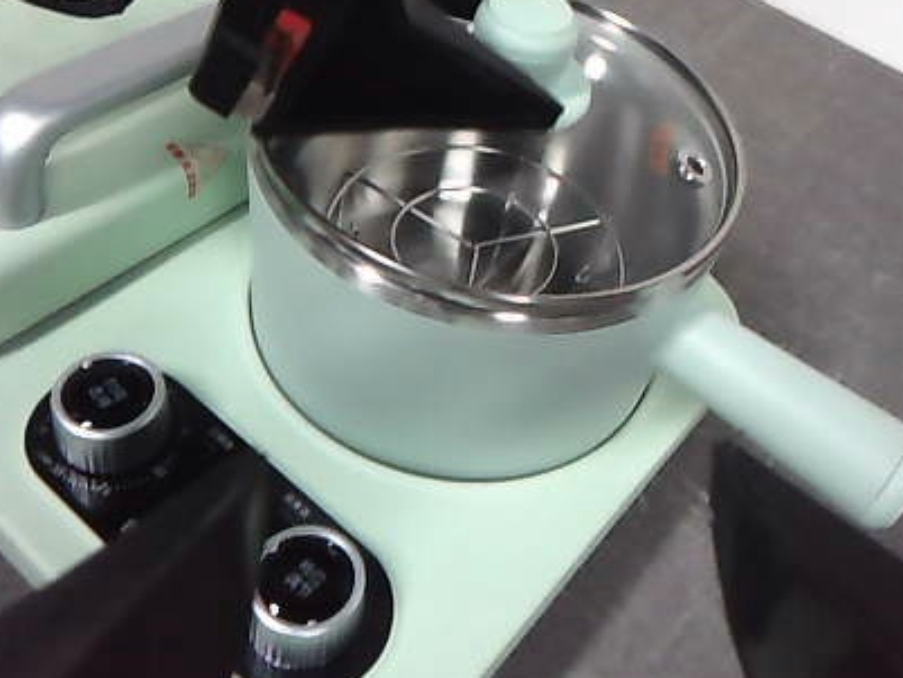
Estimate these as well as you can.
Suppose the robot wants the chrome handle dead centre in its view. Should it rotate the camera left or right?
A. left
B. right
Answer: A.
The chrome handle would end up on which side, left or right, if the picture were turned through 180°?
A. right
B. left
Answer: A.
